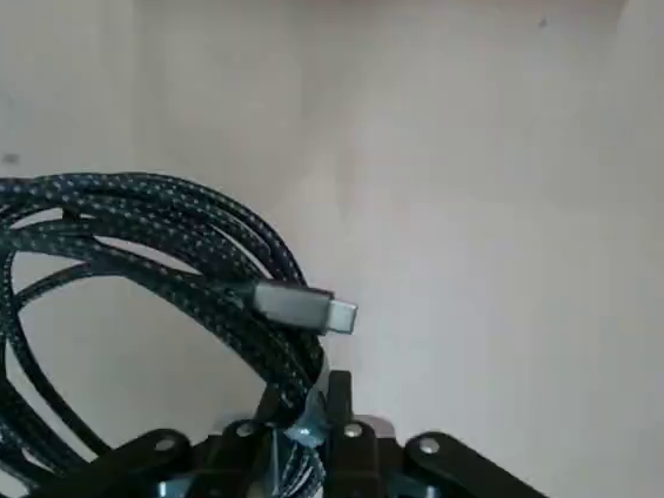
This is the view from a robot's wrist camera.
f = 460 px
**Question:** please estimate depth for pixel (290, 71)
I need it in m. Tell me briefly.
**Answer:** The distance from the camera to pixel (290, 71) is 0.324 m.

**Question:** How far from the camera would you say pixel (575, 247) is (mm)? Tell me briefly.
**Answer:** Seen from the camera, pixel (575, 247) lies at a depth of 344 mm.

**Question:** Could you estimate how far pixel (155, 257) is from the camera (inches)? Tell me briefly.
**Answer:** Seen from the camera, pixel (155, 257) lies at a depth of 7.5 in.

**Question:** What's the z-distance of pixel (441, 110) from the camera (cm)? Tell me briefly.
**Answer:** Relative to the camera, pixel (441, 110) sits at a depth of 32.3 cm.

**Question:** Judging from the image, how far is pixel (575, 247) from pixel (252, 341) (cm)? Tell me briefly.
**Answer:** The segment joining pixel (575, 247) and pixel (252, 341) has a length of 29.8 cm.

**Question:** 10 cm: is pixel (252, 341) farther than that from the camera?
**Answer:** Yes.

